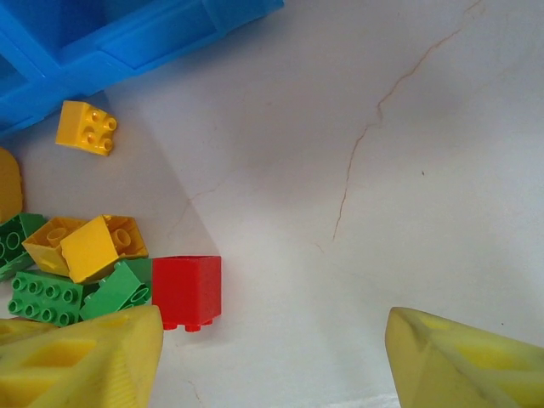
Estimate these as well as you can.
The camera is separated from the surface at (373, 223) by 7.8 in.
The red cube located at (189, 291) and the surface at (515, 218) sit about 7.3 in from each other.
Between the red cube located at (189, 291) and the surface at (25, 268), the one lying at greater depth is the surface at (25, 268).
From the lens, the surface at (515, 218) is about 7.0 in away.
